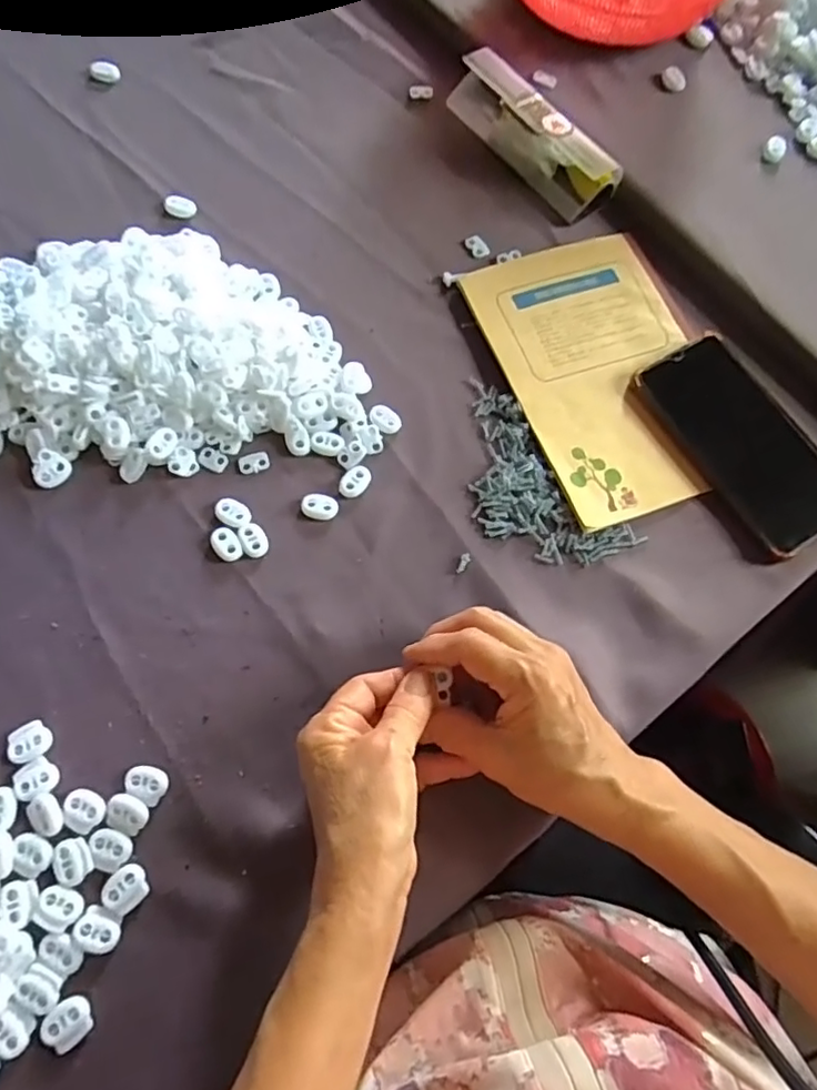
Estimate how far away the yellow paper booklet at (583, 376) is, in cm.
44.1
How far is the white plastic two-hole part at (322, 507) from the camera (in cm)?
40.3
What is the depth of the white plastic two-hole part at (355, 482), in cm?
41.0
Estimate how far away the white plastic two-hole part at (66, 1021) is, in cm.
30.7
